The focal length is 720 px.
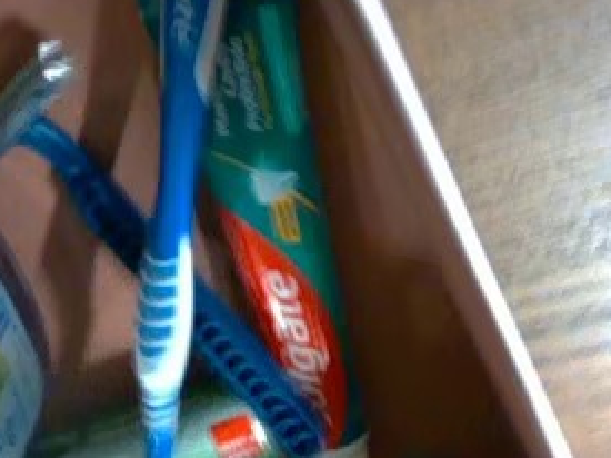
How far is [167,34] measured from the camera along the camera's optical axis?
143mm

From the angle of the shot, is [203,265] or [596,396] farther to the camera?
[596,396]

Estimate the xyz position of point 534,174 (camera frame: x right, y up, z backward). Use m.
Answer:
(0.053, 0.013, -0.188)

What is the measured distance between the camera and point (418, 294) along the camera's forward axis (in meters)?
0.199

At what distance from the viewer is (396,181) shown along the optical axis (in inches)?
7.24

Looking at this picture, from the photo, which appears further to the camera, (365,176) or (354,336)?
(354,336)

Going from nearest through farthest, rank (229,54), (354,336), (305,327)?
1. (229,54)
2. (305,327)
3. (354,336)

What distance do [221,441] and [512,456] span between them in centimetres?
9.1

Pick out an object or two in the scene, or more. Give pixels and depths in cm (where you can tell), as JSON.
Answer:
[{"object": "Colgate toothpaste tube", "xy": [274, 261], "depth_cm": 17.3}, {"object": "blue razor", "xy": [92, 210], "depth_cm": 17.2}, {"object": "blue-and-white toothbrush", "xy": [169, 227]}]

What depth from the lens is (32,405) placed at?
0.169m

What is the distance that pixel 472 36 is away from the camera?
0.171 m

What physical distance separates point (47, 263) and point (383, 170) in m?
0.090

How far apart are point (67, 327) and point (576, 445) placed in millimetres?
150

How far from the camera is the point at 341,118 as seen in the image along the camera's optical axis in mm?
175

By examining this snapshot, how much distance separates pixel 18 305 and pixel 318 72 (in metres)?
0.093

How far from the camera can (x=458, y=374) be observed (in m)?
0.212

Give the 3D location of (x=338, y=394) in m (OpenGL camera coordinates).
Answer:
(0.007, -0.041, -0.186)

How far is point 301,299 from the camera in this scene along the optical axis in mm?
176
